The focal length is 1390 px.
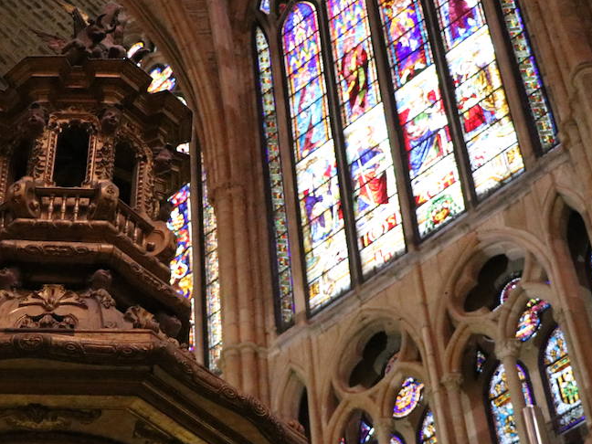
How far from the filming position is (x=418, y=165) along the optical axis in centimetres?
1355

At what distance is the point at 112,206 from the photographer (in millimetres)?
5606

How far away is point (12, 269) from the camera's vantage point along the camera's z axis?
17.3ft

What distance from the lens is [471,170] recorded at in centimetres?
1296

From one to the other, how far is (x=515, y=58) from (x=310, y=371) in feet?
11.7

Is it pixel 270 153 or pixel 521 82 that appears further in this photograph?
pixel 270 153

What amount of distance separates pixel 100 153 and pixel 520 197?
22.1ft

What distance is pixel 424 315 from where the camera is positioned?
1218 centimetres

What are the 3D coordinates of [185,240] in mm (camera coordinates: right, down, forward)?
(-1323, 223, 16546)

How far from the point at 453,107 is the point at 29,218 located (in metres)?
8.55

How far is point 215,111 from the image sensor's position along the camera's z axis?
16.2 meters

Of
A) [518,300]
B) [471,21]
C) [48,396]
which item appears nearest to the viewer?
[48,396]

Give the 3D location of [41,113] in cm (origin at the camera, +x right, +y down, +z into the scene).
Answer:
(-112, -48, 614)

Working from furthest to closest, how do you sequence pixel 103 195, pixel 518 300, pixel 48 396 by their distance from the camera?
pixel 518 300
pixel 103 195
pixel 48 396

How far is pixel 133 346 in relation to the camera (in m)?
4.63

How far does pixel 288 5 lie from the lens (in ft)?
55.6

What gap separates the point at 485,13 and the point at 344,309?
11.0 feet

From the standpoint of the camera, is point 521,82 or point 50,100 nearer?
point 50,100

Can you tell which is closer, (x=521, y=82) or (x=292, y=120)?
(x=521, y=82)

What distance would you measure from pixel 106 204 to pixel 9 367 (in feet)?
3.73

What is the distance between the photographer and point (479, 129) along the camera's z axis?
1322 centimetres

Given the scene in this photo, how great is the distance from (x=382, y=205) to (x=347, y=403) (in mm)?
2258

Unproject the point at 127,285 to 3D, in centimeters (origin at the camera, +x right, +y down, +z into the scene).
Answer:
(-66, 25, 543)
